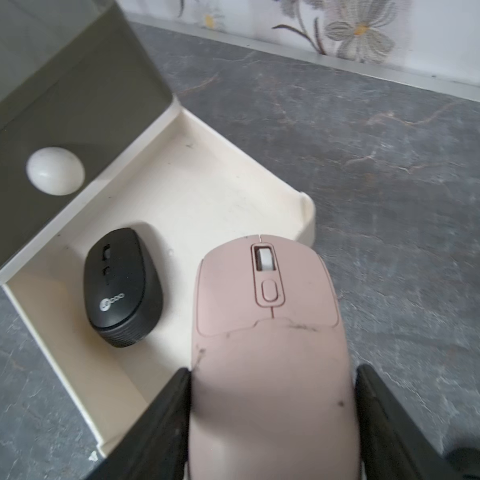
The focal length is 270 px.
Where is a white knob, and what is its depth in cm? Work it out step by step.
Pixel: (54, 170)
Edges: (55, 147), (55, 195)
Apparent span = 195 - 147 = 48 px
True span ≈ 2.8 cm
Distance from the camera = focal length × true span / apparent span = 270 × 2.8 / 48 = 15.8 cm
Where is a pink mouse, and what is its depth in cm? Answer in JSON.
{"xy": [270, 325], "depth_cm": 8.2}
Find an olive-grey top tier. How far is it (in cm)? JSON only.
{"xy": [4, 124], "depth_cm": 14.9}
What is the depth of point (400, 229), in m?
0.30
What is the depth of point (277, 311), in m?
0.09
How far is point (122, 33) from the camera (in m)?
0.16
